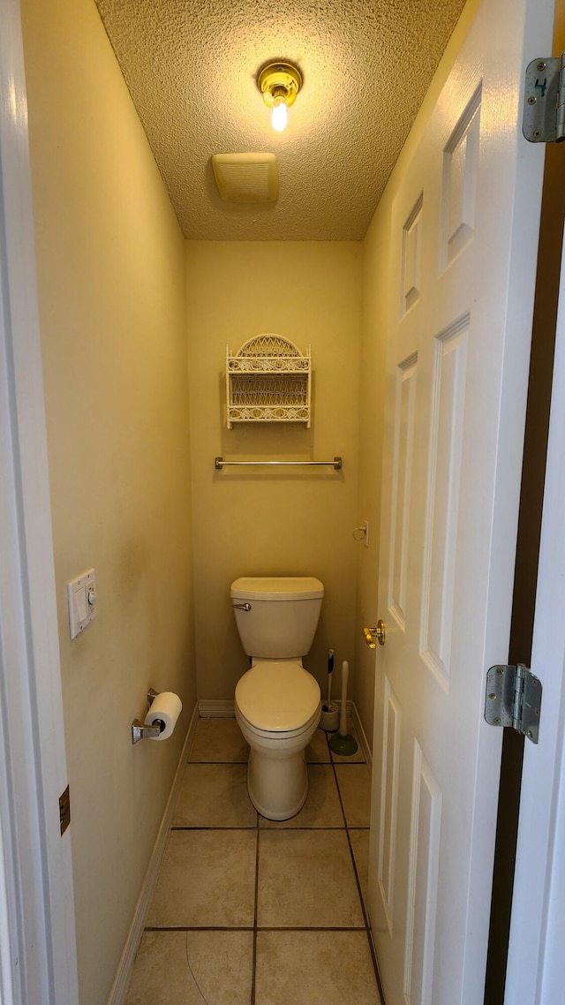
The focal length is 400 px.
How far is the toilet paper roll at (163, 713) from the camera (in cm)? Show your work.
Edges: (171, 692), (153, 740)
True span ≈ 15.1 cm
Span in pixels = √((171 - 153)² + (740 - 692)²) = 51 px
Depth = focal length × true span / span in pixels = 400 × 15.1 / 51 = 118.4 cm
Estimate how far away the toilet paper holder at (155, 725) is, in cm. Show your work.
Edges: (157, 692), (132, 743)
True span ≈ 16.4 cm
Span in pixels = √((157 - 132)² + (743 - 692)²) = 57 px
Depth = focal length × true span / span in pixels = 400 × 16.4 / 57 = 115.1 cm
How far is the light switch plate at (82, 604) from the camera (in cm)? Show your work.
Edges: (93, 569), (71, 639)
True span ≈ 15.4 cm
Span in pixels = √((93 - 71)² + (639 - 569)²) = 73 px
Depth = focal length × true span / span in pixels = 400 × 15.4 / 73 = 84.4 cm
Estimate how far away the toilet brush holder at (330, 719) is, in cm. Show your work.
Edges: (329, 703), (329, 733)
True span ≈ 15.5 cm
Span in pixels = 733 - 703 = 30 px
Depth = focal length × true span / span in pixels = 400 × 15.5 / 30 = 206.7 cm
